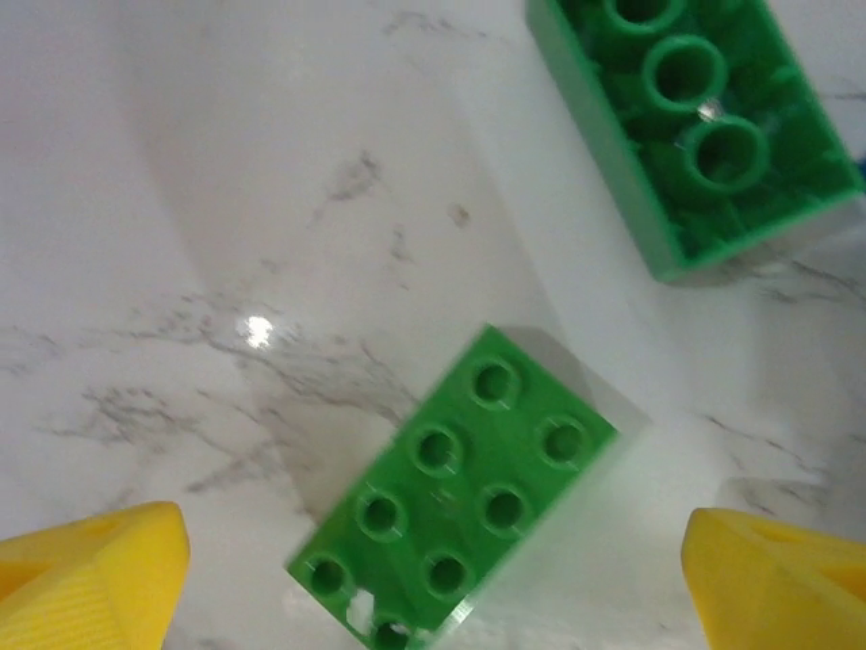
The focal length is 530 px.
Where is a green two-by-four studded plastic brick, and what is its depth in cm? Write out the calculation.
Location: (501, 439)
Edges: (386, 450), (508, 551)
Size in the image = √((508 - 386)² + (551 - 450)²) = 158 px
Real size ≈ 2.9 cm
Depth = focal length · real size / size in the image = 530 · 2.9 / 158 = 9.7 cm
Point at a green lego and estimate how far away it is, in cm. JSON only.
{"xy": [717, 148], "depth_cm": 9.4}
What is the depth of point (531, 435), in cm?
9.7
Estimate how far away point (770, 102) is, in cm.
9.1
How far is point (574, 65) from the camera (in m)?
0.095
